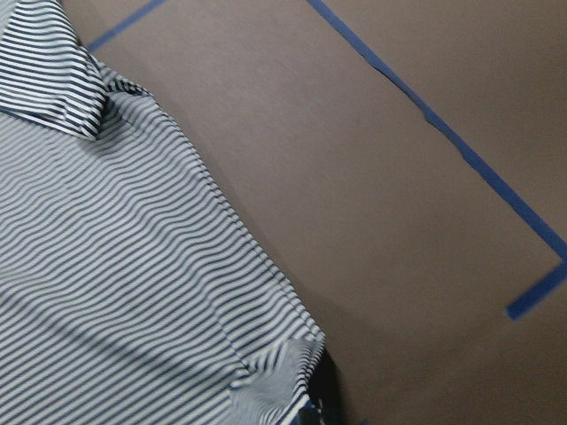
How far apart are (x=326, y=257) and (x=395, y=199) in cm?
6.8

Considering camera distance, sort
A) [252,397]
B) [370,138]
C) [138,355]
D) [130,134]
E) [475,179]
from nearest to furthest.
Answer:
[252,397]
[138,355]
[475,179]
[370,138]
[130,134]

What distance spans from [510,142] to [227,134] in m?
0.222

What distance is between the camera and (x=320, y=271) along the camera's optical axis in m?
0.300

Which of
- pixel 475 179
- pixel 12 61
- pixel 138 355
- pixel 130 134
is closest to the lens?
pixel 138 355

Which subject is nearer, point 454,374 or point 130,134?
point 454,374

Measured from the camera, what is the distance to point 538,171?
301mm

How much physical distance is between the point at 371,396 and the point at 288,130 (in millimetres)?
208

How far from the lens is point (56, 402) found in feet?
0.933

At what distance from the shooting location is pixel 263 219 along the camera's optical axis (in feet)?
1.042

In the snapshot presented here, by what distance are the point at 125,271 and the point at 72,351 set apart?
0.066 meters

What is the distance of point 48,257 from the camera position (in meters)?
0.327

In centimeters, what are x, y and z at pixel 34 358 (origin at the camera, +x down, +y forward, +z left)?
(10.7, 29.7, 18.2)

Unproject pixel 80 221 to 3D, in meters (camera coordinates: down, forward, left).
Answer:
(0.009, 0.331, 0.165)

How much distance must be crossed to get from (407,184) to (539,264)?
0.104 metres

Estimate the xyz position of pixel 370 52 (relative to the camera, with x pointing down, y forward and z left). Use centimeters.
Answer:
(-13.5, 34.7, -7.3)

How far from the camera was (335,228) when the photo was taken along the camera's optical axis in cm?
30.8

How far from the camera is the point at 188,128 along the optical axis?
35.0 cm

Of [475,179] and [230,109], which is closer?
[475,179]

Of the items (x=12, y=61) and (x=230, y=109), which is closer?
(x=230, y=109)

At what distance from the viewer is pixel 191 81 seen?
1.193 ft

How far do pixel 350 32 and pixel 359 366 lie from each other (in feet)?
0.893

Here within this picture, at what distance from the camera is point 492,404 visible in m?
0.261
